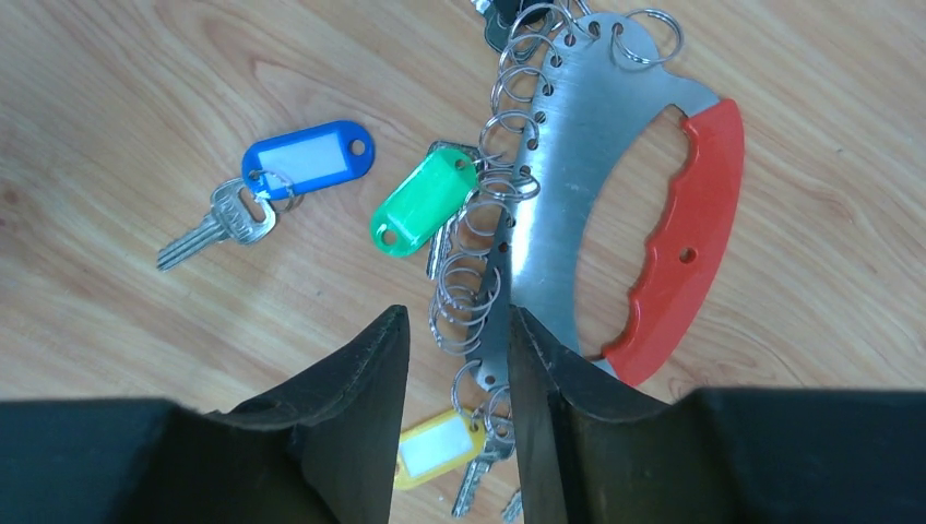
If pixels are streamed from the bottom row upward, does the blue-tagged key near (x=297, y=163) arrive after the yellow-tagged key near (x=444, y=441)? Yes.
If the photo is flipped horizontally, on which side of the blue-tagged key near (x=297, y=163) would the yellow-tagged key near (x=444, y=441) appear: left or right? Left.
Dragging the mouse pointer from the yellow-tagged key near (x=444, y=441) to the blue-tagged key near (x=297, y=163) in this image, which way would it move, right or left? Left.
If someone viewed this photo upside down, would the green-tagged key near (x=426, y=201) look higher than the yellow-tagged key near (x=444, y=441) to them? No.
